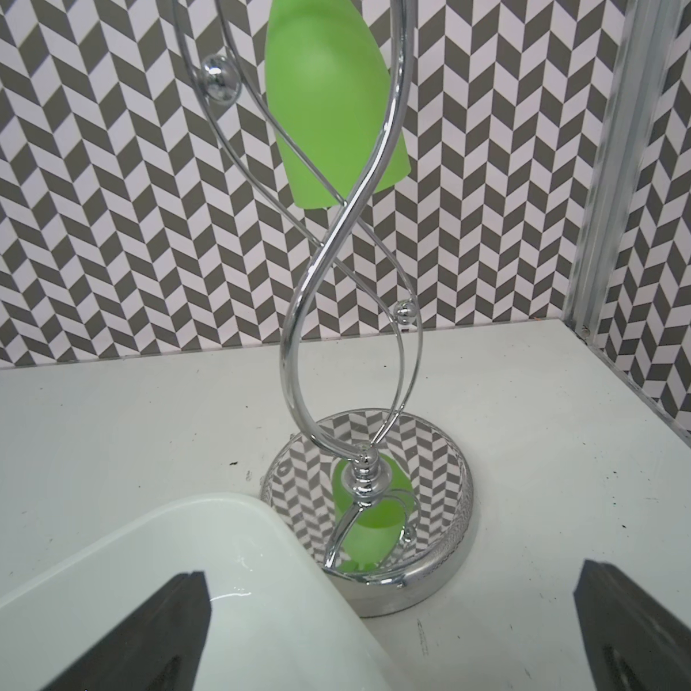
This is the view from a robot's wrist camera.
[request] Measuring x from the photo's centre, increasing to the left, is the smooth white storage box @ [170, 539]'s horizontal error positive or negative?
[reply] positive
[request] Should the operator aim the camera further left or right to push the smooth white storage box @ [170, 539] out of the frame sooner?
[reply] right
